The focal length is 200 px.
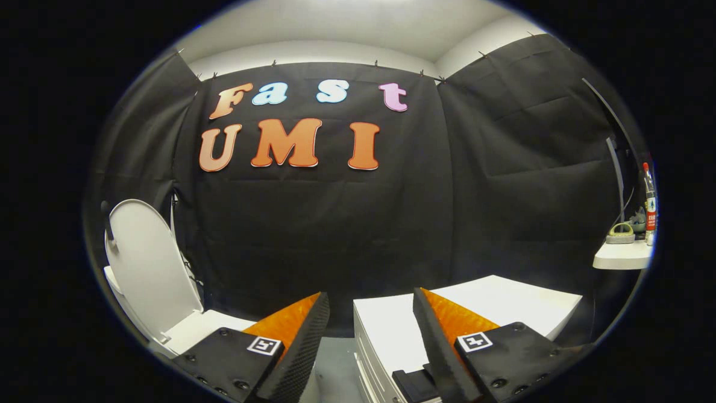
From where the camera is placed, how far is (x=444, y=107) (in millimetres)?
1212

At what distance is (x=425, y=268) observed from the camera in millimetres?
1097

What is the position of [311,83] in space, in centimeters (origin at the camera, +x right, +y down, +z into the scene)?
(-32.5, -91.7, 108.5)

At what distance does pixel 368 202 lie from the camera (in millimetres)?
1079

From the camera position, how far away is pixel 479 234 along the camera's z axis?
955 mm

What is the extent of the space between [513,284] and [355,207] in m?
0.86

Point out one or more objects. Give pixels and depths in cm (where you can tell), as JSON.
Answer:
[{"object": "red cap", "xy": [645, 167]}, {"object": "small white shelf", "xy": [622, 255]}, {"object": "black cloth wall", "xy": [342, 231], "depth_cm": 106.2}, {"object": "toilet", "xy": [161, 315]}, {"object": "white box-shaped cabinet", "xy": [510, 303]}]

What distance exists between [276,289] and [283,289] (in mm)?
49

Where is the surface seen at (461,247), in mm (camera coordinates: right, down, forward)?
(627, 309, 1047)

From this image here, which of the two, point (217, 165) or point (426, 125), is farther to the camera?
point (426, 125)

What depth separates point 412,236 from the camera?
1.10 meters

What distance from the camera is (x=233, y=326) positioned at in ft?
1.53

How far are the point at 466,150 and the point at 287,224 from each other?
3.853ft

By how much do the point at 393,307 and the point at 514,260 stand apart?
80.9cm

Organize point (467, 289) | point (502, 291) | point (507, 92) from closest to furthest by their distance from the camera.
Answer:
point (502, 291), point (467, 289), point (507, 92)

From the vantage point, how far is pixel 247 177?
39.26 inches

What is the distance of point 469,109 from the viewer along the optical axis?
102.9 centimetres

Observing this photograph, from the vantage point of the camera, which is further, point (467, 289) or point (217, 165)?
point (217, 165)
